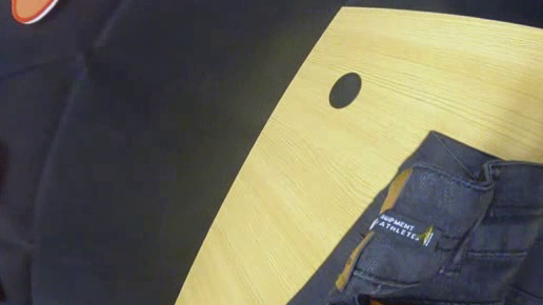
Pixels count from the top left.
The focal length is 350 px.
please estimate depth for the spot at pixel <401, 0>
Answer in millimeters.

458 millimeters

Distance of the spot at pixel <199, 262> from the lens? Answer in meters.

0.527 meters

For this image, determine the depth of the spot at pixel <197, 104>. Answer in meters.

0.419 meters

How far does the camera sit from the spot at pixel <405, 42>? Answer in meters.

0.311 meters

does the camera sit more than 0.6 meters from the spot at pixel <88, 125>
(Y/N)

N

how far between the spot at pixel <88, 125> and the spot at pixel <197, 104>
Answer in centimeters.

14.1 centimeters

